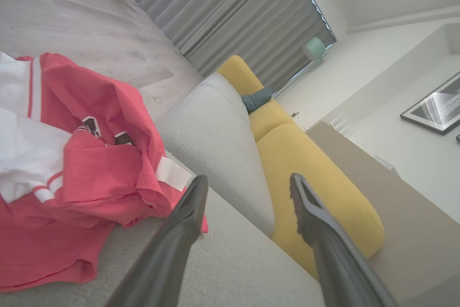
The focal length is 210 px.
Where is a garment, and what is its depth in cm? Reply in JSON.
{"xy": [81, 170], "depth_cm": 15.8}
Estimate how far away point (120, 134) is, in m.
0.22
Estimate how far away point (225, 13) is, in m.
3.18
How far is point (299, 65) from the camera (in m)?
3.62
